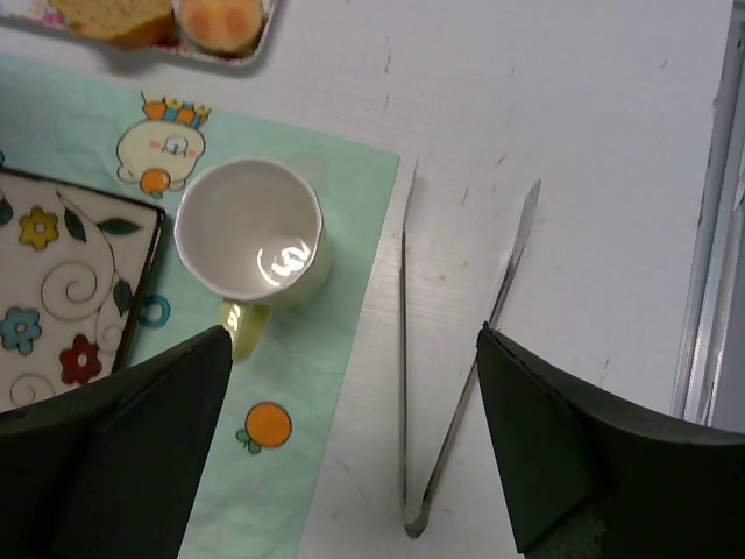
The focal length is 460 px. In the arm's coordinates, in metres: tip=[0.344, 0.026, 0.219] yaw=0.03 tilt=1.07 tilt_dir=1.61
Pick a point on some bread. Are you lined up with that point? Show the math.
Bread: at (128, 23)
Spot straight below the gripper: (369, 356)
Gap right in the picture ≈ -0.190 m
Gap up in the picture ≈ 0.254 m
Picture right, in the arm's axes = (cos(yaw), sin(yaw)) = (cos(0.03), sin(0.03)) = (1.000, 0.030)
Picture up, in the arm's axes = (-sin(yaw), cos(yaw)) = (-0.030, 1.000)
Move = gap right × picture right + gap up × picture up = -0.190 × (1.000, 0.030) + 0.254 × (-0.030, 1.000) = (-0.198, 0.248) m
Goal = tip + move = (0.344, 0.026) + (-0.198, 0.248) = (0.146, 0.274) m
Distance to move = √((-0.198)² + 0.248²) = 0.317 m
Lined up (within 0.02 m)? 0.317 ≥ 0.02, so no
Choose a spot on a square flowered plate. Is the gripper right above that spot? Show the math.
Square flowered plate: at (78, 245)
Spot straight below the gripper: (369, 356)
Gap right in the picture ≈ -0.232 m
Gap up in the picture ≈ 0.084 m
Picture right, in the arm's axes = (cos(yaw), sin(yaw)) = (cos(0.03), sin(0.03)) = (1.000, 0.030)
Picture up, in the arm's axes = (-sin(yaw), cos(yaw)) = (-0.030, 1.000)
Move = gap right × picture right + gap up × picture up = -0.232 × (1.000, 0.030) + 0.084 × (-0.030, 1.000) = (-0.235, 0.077) m
Goal = tip + move = (0.344, 0.026) + (-0.235, 0.077) = (0.109, 0.103) m
Distance to move = √((-0.235)² + 0.077²) = 0.247 m
Lined up (within 0.02 m)? 0.247 ≥ 0.02, so no
